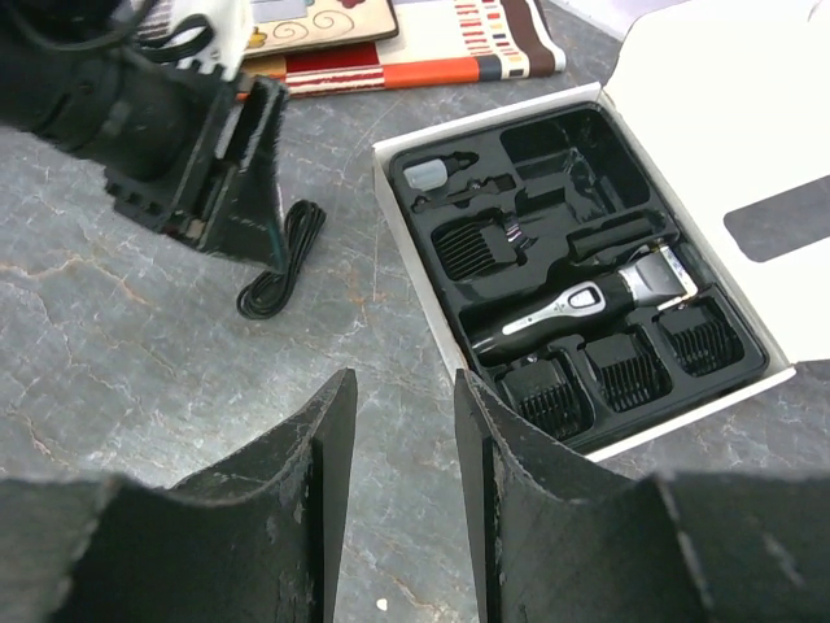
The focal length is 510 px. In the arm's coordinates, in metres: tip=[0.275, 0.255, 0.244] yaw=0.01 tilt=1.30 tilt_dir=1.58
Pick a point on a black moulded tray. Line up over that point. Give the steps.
Black moulded tray: pixel (551, 204)
Where the gripper would land: (402, 480)
Offset right in the image ≈ 0.125 m
Offset up in the image ≈ 0.220 m
Image right, in the arm's axes = (cos(yaw), sin(yaw)) = (cos(0.01), sin(0.01)) = (1.000, 0.010)
Image up, in the arm's axes = (-sin(yaw), cos(yaw)) = (-0.010, 1.000)
Move = offset right · image right + offset up · image up = 0.125 · (1.000, 0.010) + 0.220 · (-0.010, 1.000) = (0.123, 0.221) m
Goal = tip + move = (0.275, 0.255) + (0.123, 0.221) = (0.398, 0.476) m
Distance to move = √(0.123² + 0.221²) = 0.253 m
Already lined up (within 0.02 m)? 0.253 ≥ 0.02, so no
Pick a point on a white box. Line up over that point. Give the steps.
White box: pixel (702, 81)
Where the gripper would land: (402, 480)
Offset right in the image ≈ 0.251 m
Offset up in the image ≈ 0.312 m
Image right, in the arm's axes = (cos(yaw), sin(yaw)) = (cos(0.01), sin(0.01)) = (1.000, 0.010)
Image up, in the arm's axes = (-sin(yaw), cos(yaw)) = (-0.010, 1.000)
Move = offset right · image right + offset up · image up = 0.251 · (1.000, 0.010) + 0.312 · (-0.010, 1.000) = (0.248, 0.315) m
Goal = tip + move = (0.275, 0.255) + (0.248, 0.315) = (0.523, 0.570) m
Distance to move = √(0.248² + 0.315²) = 0.401 m
Already lined up (within 0.02 m)? 0.401 ≥ 0.02, so no
